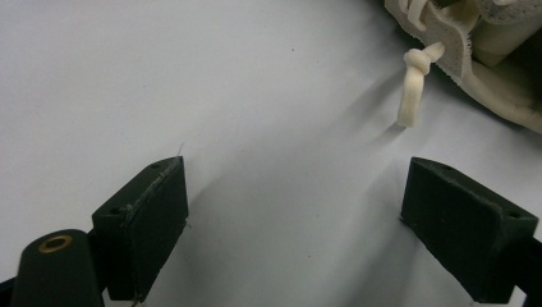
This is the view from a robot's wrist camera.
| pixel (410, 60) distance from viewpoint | 10.4 centimeters |
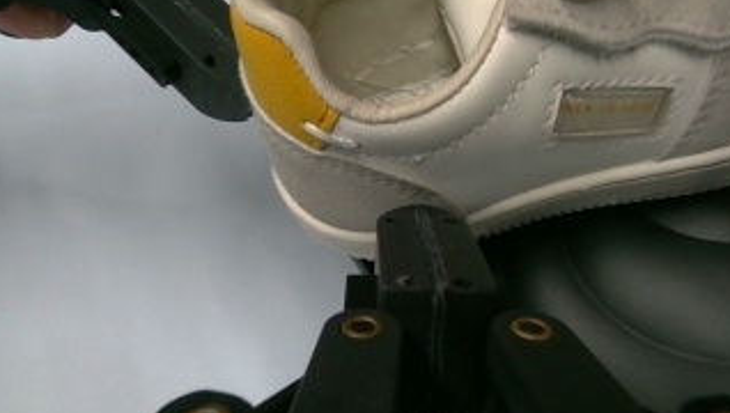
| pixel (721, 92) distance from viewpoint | 10.9 centimeters |
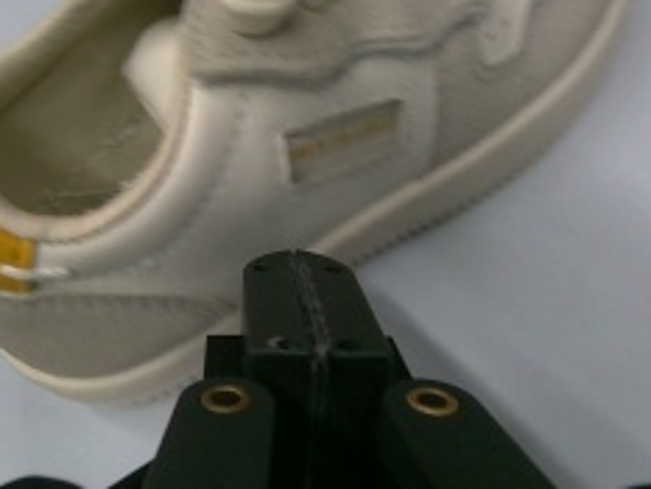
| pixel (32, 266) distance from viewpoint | 10.5 centimeters |
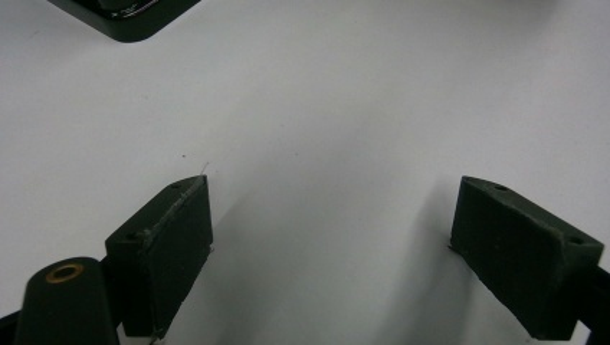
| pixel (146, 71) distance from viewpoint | 14.4 centimeters |
